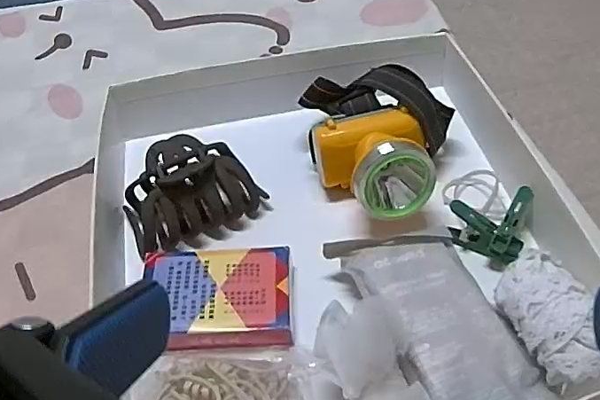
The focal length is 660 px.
- To bring the yellow headlamp horizontally closer to the green clip, is moving it rightward in the image the wrong way?
= no
- If a cloth were dragged sideways across the view toward the right, which would be the final one it met, the green clip or the yellow headlamp?
= the green clip
- If the camera pans steadily, which direction, left or right, keeps the shallow white box located at (x=105, y=182) in view the longest?
= left
